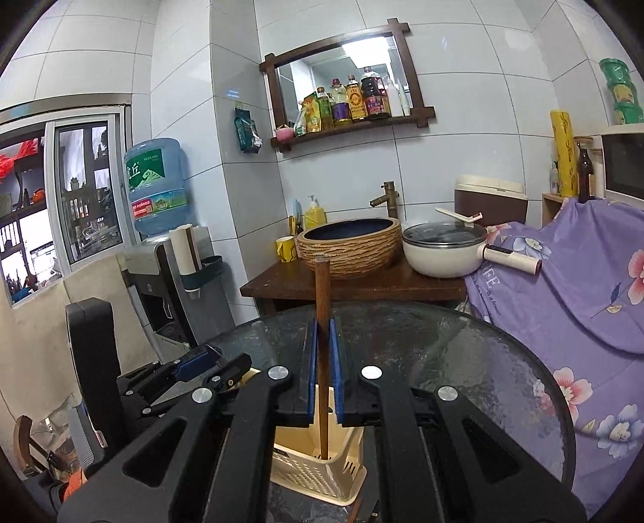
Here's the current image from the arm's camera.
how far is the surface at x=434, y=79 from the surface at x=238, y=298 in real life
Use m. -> My estimate is 1.314 m.
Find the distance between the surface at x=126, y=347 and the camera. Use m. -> 0.825 m from the camera.
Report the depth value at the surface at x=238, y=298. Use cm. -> I'd estimate 104.0 cm.
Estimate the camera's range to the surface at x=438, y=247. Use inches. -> About 24.5 in from the camera.
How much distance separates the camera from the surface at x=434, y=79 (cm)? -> Depth: 78.7 cm.
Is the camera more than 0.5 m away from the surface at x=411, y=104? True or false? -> true
